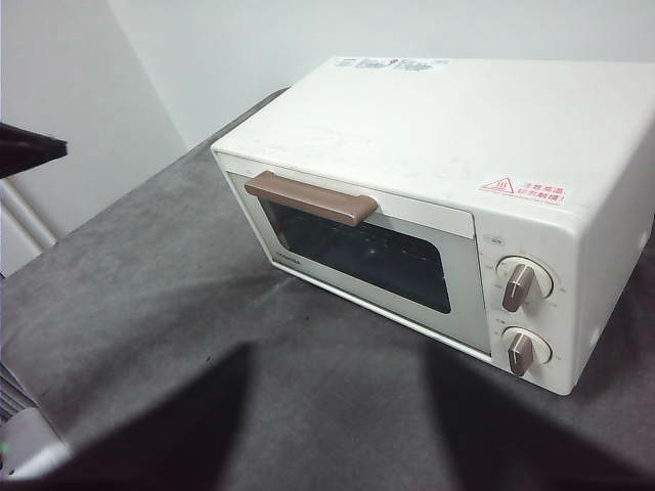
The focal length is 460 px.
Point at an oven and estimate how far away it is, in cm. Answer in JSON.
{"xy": [461, 123], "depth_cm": 37.0}
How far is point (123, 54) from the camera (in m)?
1.442
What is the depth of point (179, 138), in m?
1.659
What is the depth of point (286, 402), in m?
0.461
